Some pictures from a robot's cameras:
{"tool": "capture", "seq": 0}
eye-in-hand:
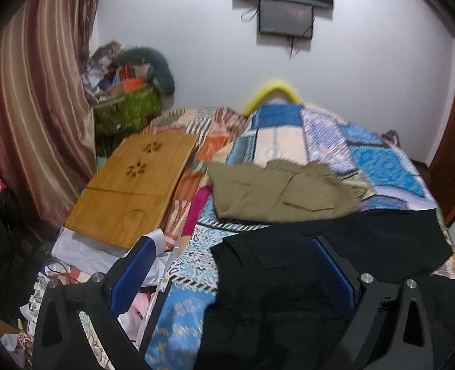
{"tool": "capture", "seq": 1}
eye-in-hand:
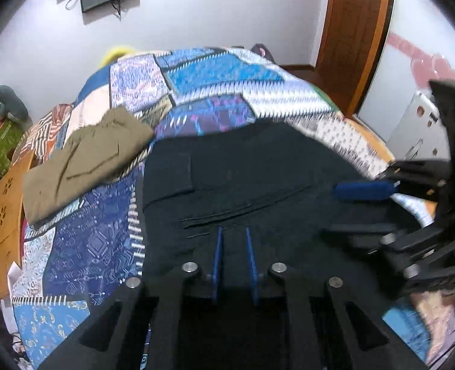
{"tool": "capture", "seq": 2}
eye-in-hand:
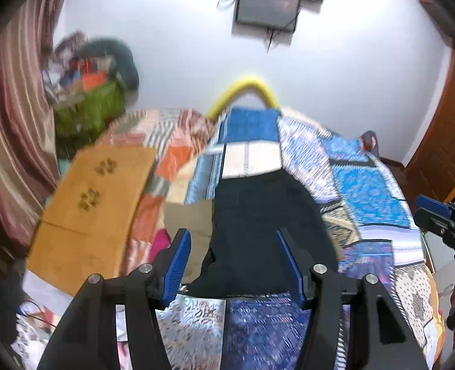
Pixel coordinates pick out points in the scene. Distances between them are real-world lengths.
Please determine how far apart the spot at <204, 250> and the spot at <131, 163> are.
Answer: 39.7 centimetres
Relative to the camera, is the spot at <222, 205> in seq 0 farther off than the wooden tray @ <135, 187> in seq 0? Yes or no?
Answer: No
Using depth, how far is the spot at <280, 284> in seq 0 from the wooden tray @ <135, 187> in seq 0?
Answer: 46.6 centimetres
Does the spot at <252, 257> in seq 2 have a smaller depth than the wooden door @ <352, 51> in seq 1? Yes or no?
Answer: Yes
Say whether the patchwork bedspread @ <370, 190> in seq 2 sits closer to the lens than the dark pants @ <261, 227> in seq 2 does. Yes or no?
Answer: No
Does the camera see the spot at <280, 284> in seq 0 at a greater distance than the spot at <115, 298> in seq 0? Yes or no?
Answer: Yes
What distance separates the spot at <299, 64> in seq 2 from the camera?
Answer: 107.2 centimetres
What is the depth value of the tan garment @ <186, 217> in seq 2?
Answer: 34.6 centimetres
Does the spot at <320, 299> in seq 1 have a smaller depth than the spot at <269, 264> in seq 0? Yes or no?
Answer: Yes
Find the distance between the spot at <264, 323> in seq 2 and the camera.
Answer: 23.8 centimetres
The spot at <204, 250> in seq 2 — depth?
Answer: 31.0 centimetres
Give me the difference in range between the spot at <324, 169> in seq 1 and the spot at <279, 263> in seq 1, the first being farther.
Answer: 10.0 centimetres
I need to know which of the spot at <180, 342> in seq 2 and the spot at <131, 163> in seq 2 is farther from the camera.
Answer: The spot at <131, 163> in seq 2
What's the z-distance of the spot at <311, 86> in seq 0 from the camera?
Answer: 124.5 centimetres
